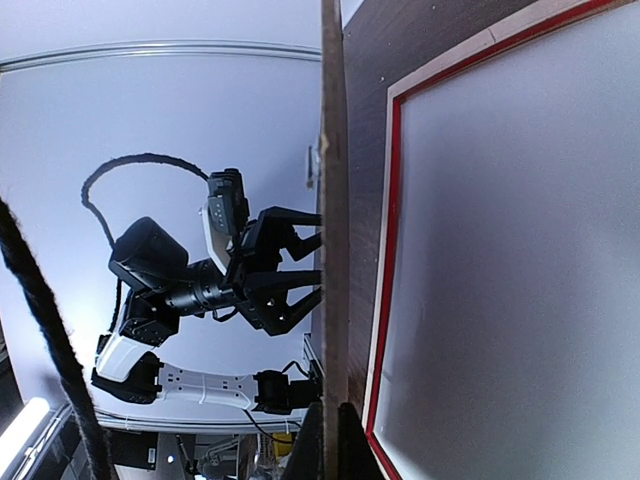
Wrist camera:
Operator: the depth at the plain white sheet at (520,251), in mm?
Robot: 185mm
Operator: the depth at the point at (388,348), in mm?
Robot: 372mm
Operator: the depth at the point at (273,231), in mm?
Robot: 347mm
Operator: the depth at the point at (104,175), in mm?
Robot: 696mm
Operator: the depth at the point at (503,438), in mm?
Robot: 176mm
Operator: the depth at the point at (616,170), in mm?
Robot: 117mm
